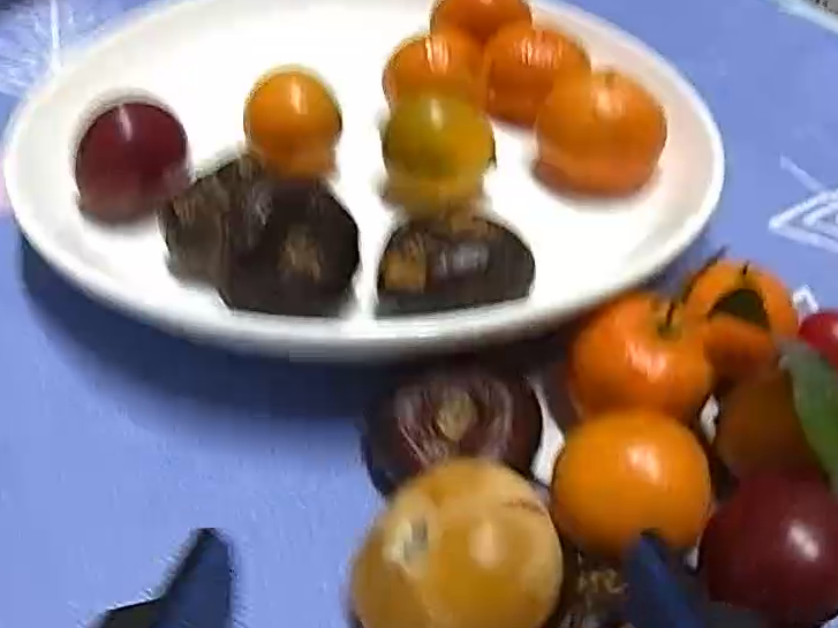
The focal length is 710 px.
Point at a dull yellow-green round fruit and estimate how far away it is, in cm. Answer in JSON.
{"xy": [459, 570], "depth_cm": 12.2}
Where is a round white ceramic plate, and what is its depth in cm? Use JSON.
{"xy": [196, 50], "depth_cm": 28.9}
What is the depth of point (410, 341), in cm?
15.7
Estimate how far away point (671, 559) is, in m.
0.108
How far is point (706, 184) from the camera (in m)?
0.211
